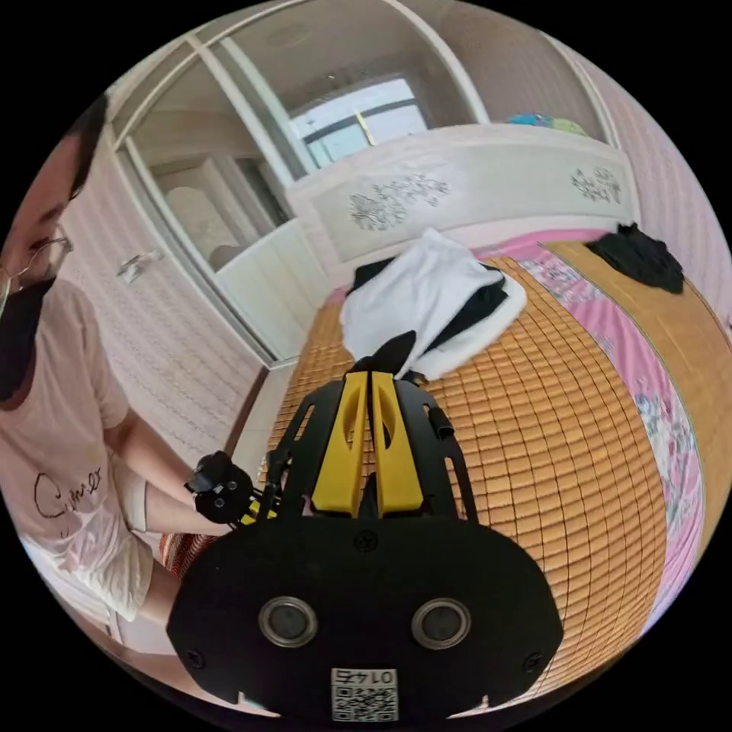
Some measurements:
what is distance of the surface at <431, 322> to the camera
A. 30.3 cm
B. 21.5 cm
A
